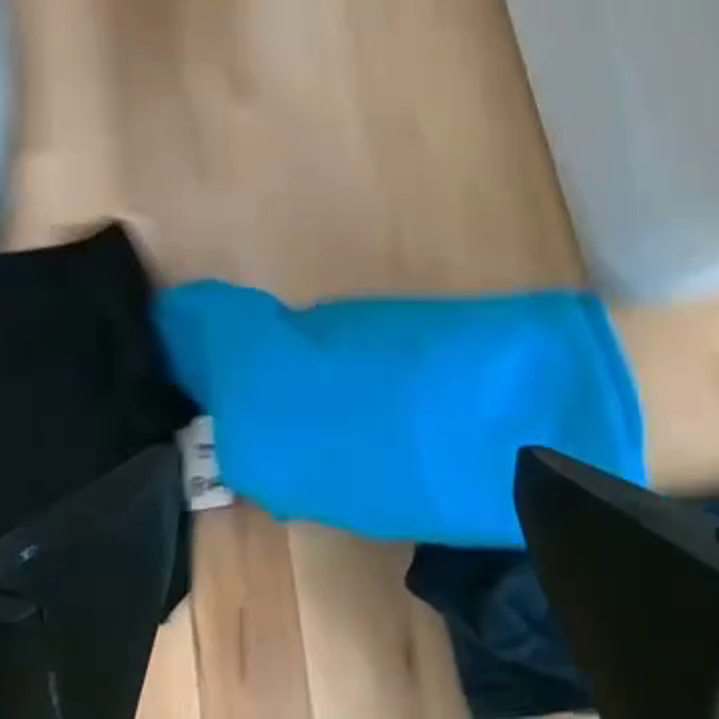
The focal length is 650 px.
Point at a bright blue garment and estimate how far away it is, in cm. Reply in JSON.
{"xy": [378, 400], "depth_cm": 22.3}
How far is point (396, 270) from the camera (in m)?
0.281
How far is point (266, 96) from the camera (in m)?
0.302
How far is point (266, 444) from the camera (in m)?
0.221
